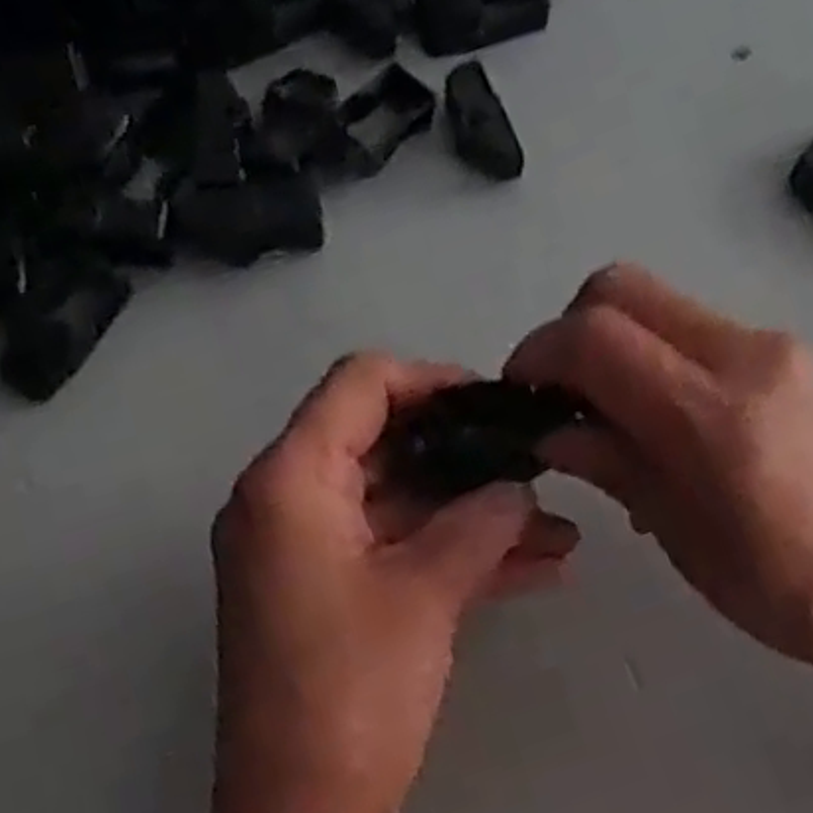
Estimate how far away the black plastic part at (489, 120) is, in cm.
41.7
